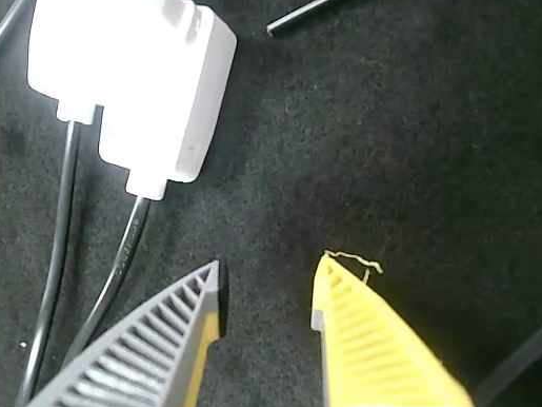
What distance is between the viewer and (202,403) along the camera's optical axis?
0.146 m

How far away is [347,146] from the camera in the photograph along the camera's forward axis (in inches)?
5.39

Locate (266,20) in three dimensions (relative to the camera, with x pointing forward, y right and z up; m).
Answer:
(0.147, -0.001, 0.056)

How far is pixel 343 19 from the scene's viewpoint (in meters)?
0.139

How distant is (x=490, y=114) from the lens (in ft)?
0.414

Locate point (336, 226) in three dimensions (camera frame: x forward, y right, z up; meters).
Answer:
(0.136, 0.018, -0.006)

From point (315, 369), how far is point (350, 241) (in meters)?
0.037

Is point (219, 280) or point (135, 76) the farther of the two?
point (135, 76)

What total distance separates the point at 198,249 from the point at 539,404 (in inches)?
3.88

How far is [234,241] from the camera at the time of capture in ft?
0.477

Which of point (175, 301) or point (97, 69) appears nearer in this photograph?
point (175, 301)

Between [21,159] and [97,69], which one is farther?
[21,159]

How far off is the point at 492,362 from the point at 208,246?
3.26 inches

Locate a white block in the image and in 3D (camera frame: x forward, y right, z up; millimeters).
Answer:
(134, 61), at (136, -39, 41)

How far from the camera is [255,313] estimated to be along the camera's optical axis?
142mm

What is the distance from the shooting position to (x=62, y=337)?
0.535 ft

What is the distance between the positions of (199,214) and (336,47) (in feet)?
0.211

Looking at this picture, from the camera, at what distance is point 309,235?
13.9cm
